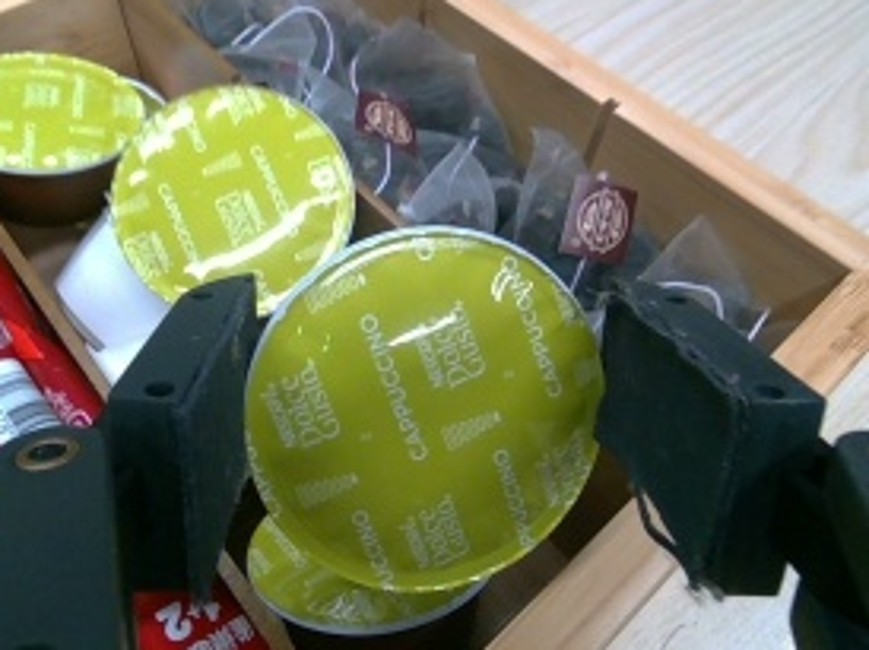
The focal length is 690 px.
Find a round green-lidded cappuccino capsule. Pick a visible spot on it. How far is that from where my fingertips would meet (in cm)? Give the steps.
Where the fingertips would meet: at (433, 341), depth ≈ 11.4 cm
Round green-lidded cappuccino capsule: at (426, 369), depth ≈ 8.9 cm
Ahead = object depth - fingertip depth = 8.9 - 11.4 = -2.5 cm
Right of the fingertips ≈ -0.3 cm
Down from the fingertips ≈ 0.2 cm
Total distance = sqrt(ahead^2 + right^2 + down^2) = sqrt((-2.5)^2 + (-0.3)^2 + 0.2^2) = 2.5 cm
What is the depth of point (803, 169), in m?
0.27
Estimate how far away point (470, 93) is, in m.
0.20
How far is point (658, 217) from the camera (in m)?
0.18
